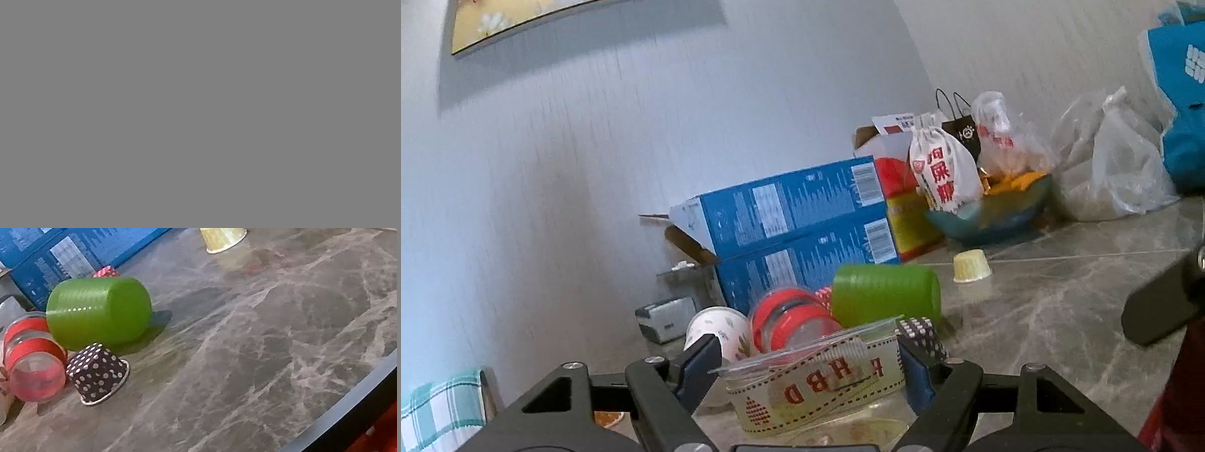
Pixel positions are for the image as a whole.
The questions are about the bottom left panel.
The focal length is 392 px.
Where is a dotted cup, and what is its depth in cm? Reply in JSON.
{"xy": [98, 372], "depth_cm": 30.2}
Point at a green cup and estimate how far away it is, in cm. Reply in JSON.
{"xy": [101, 320], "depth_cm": 32.9}
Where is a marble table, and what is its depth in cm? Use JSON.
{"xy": [292, 341], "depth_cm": 22.3}
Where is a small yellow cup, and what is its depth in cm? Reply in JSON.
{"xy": [223, 233], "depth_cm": 38.8}
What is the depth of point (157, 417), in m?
0.25
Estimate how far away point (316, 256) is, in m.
0.28
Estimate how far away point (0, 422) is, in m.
0.40
